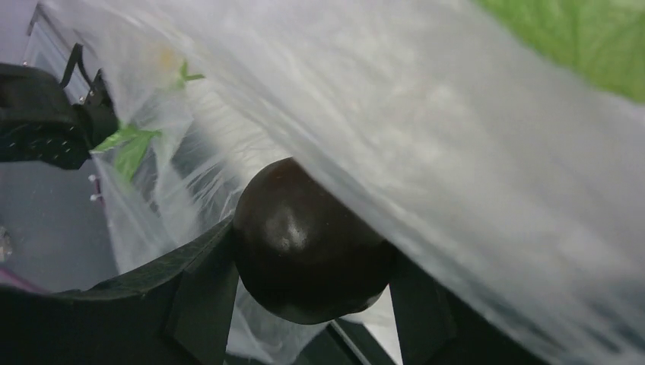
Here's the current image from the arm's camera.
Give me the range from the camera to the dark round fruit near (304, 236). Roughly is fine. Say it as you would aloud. One hundred eleven millimetres.
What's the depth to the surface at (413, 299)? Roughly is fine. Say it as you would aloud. One hundred three millimetres.
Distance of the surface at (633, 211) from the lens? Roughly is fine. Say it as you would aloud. One hundred seventy-six millimetres.
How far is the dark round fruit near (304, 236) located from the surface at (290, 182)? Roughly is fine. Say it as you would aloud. Twenty-one millimetres.
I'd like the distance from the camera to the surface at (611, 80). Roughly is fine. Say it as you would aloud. One hundred ninety-four millimetres.
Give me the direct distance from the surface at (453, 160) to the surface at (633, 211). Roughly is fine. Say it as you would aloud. Ninety-six millimetres.
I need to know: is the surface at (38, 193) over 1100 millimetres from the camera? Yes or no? No.
